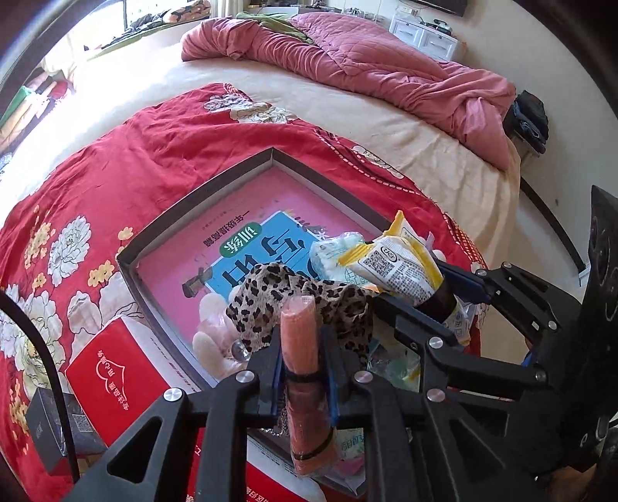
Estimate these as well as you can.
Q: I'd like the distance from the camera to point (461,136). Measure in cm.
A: 42.3 cm
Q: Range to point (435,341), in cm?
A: 9.8 cm
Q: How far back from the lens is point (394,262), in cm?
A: 13.4 cm
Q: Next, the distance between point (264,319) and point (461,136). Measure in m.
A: 0.615 m
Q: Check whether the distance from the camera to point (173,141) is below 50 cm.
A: yes
